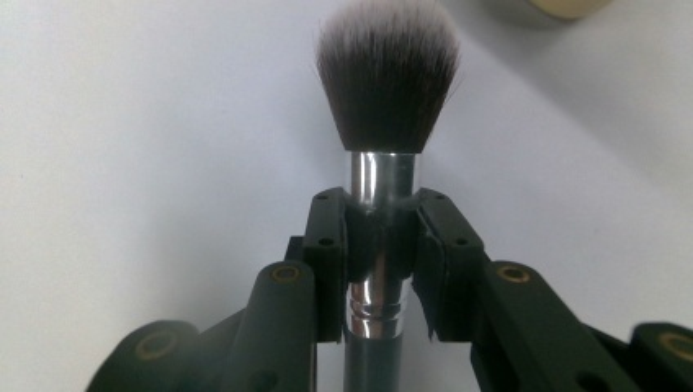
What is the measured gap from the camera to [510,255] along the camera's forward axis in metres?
0.14

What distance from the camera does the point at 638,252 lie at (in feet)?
0.46

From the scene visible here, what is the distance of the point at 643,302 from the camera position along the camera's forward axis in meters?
0.14

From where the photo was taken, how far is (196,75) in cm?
15.8

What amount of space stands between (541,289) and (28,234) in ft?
0.67

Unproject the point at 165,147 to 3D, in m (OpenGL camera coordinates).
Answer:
(-0.080, 0.021, -0.157)

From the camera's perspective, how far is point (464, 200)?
5.77 inches

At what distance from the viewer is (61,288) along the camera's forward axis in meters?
0.16

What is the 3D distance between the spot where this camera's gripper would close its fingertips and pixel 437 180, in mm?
48

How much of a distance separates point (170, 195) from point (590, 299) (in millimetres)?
180

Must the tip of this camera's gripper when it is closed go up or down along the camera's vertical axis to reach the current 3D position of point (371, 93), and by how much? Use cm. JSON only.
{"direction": "up", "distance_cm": 2.6}

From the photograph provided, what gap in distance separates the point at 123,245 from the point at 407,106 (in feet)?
0.48

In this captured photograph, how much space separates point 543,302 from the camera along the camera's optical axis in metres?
0.06

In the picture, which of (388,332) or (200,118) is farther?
(200,118)

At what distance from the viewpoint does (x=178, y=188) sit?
156 mm

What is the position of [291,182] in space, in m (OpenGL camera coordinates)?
(-0.023, 0.006, -0.152)

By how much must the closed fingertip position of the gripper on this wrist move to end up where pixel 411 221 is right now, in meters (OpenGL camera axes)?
(0.007, 0.000, 0.027)

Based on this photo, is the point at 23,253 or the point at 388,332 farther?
the point at 23,253

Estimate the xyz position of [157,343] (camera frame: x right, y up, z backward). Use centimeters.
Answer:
(-3.0, -2.4, -5.7)

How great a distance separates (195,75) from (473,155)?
126mm

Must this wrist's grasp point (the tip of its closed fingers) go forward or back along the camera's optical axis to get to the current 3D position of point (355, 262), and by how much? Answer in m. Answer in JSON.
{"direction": "back", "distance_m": 0.024}

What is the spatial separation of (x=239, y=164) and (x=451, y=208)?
0.10 metres

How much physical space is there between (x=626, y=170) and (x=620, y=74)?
0.04m

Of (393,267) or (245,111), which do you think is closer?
(393,267)

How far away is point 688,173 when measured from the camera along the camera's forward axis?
14.0cm
